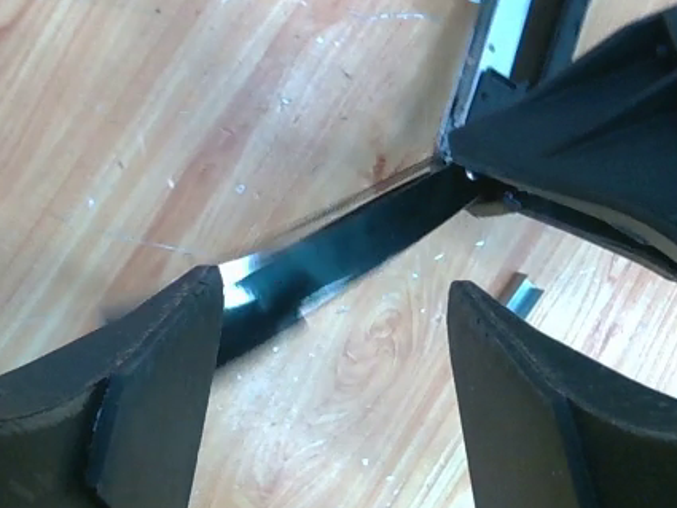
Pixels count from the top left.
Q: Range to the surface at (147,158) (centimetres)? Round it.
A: 24 centimetres
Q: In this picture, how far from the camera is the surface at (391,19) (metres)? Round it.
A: 0.26 metres
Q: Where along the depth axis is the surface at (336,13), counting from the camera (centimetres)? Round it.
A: 25 centimetres
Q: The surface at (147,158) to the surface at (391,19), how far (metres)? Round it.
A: 0.12 metres
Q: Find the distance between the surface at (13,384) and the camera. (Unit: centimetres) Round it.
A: 8 centimetres
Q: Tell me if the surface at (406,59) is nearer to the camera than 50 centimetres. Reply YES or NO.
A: YES
